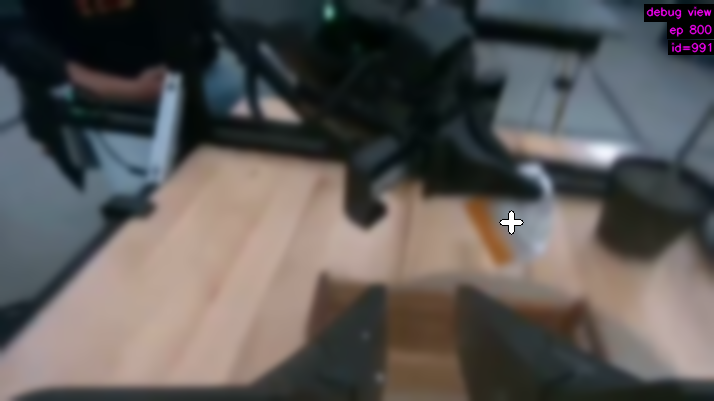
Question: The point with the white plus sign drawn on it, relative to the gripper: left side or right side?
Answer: right

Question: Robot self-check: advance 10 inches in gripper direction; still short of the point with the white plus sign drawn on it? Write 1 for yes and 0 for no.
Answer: 0

